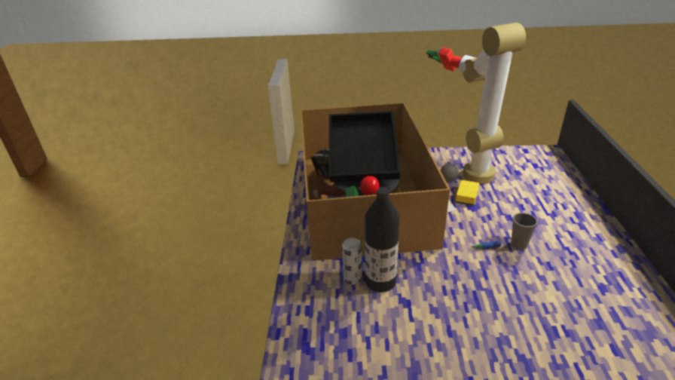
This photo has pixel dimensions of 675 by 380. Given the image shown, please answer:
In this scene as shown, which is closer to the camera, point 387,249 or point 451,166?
point 387,249

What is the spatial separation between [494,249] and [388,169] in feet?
1.330

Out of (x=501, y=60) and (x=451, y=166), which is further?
(x=451, y=166)

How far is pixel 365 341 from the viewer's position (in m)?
1.143

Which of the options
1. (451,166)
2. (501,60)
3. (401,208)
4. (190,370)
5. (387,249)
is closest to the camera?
(387,249)

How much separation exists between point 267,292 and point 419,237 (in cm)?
110.9

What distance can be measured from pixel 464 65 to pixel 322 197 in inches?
31.35

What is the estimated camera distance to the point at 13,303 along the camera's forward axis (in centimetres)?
224.8

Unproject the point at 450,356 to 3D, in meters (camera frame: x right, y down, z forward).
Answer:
(0.268, 0.395, 1.100)

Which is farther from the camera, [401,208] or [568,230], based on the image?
[568,230]

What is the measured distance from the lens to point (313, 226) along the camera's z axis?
1.314 metres

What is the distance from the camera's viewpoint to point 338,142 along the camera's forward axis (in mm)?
1550

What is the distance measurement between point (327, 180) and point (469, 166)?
53.7 cm

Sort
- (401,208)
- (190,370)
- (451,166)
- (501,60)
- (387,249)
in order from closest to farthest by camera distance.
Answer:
(387,249)
(401,208)
(501,60)
(451,166)
(190,370)

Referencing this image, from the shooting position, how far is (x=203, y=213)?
2.797 metres

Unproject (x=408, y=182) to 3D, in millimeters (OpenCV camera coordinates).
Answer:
(264, -29, 1715)

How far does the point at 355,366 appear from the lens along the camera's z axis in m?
1.085

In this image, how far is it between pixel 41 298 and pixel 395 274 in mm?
1923

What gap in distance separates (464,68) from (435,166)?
22.02 inches

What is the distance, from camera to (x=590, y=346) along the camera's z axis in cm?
110.8

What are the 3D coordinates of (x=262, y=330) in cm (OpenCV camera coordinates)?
(-33.4, 62.7, 206.1)

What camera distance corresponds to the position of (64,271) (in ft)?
7.939

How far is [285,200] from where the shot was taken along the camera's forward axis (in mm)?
2884
